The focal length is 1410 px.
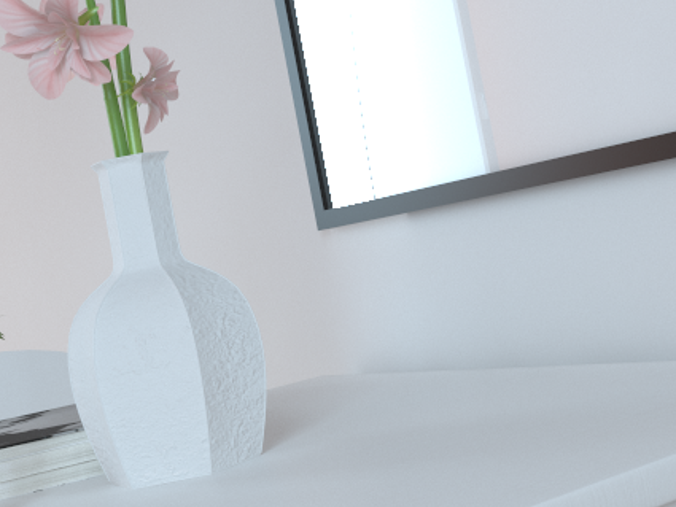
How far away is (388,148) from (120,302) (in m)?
0.49

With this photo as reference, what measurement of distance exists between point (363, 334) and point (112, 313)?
578 mm

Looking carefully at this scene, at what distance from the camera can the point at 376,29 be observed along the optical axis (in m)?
1.45

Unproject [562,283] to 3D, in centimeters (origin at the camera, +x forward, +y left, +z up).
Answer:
(128, -21, -3)

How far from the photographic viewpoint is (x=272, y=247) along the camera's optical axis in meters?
1.72

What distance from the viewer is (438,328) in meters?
1.46

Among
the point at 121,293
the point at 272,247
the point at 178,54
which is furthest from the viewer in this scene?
the point at 178,54

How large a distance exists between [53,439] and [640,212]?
0.51 meters

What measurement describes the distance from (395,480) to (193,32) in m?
1.06

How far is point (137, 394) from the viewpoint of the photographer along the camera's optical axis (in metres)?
1.03

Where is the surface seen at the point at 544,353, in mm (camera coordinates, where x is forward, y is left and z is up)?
(1323, -194, -94)

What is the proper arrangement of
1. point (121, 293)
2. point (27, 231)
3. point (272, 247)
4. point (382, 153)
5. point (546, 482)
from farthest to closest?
1. point (27, 231)
2. point (272, 247)
3. point (382, 153)
4. point (121, 293)
5. point (546, 482)

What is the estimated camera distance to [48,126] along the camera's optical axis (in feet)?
7.43

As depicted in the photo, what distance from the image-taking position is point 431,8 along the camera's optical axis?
4.47 feet

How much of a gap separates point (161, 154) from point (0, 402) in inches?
22.1

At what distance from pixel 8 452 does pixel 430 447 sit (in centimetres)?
37

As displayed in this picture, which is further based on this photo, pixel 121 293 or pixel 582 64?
pixel 582 64

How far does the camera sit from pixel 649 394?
99cm

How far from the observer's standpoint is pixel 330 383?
151 cm

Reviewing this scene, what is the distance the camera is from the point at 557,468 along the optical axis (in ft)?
2.61

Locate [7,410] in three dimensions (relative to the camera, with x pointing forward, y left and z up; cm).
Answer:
(154, 35, -16)

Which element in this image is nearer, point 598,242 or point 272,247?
point 598,242

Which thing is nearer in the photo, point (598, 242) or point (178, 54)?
point (598, 242)
